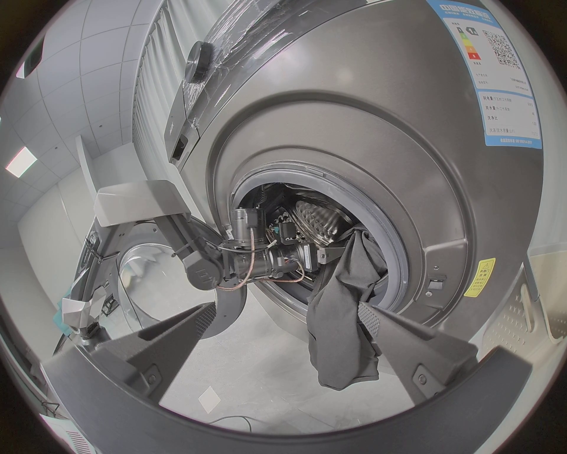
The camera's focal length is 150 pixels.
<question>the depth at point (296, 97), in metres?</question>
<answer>0.108</answer>
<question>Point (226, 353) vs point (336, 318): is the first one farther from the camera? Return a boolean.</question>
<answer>true</answer>
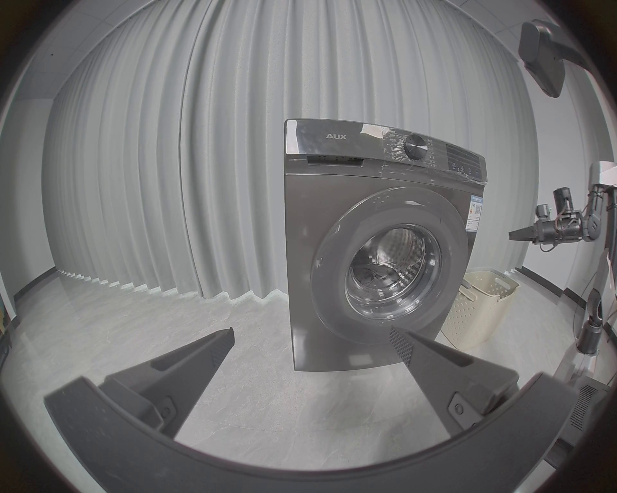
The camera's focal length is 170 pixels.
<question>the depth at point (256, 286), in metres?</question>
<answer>1.032</answer>
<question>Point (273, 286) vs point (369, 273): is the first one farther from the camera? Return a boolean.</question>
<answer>true</answer>
